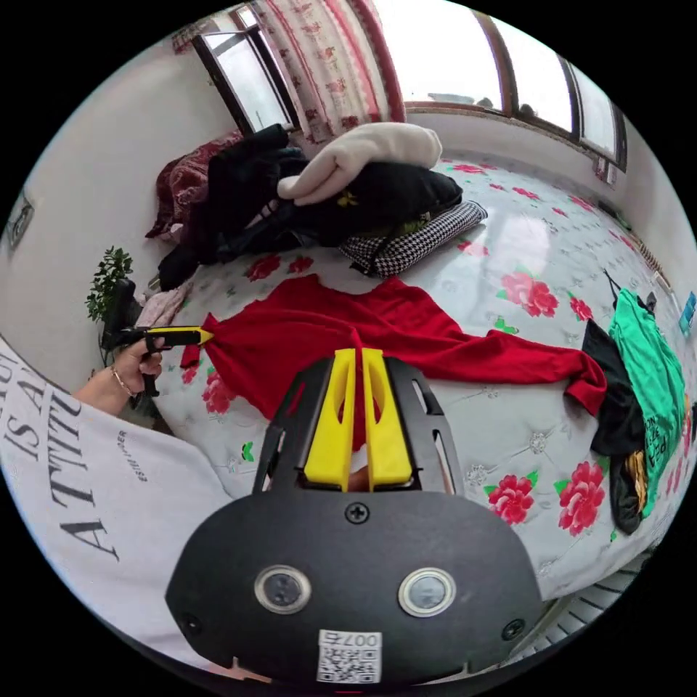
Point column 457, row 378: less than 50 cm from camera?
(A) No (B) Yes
(B)
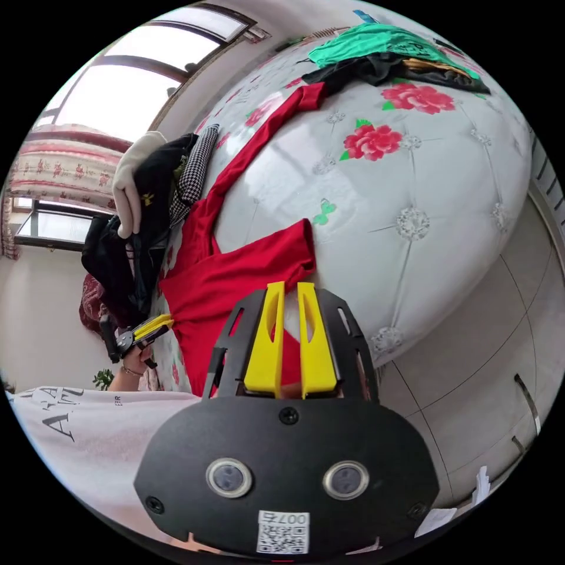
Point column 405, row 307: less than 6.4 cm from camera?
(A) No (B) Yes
(A)
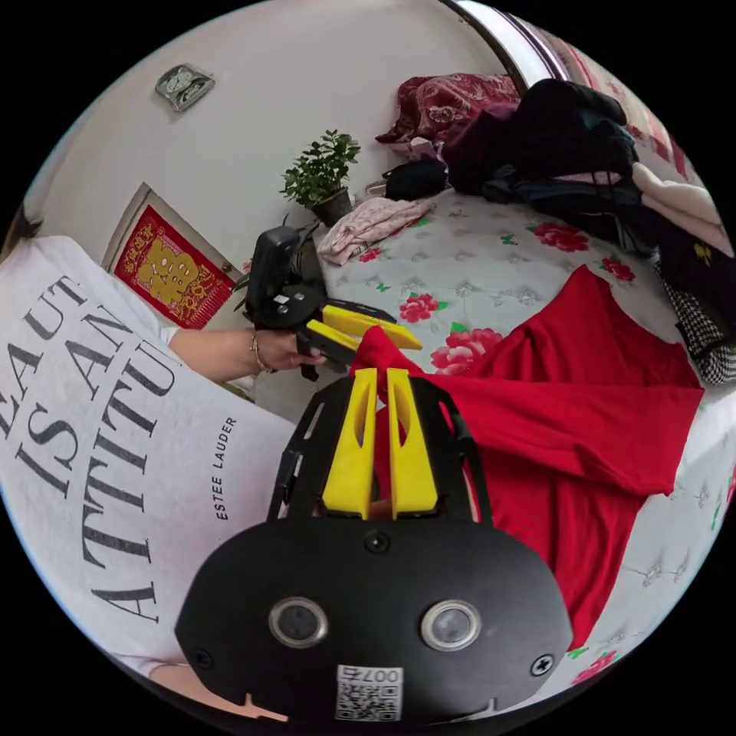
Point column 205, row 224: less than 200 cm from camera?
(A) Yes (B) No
(A)
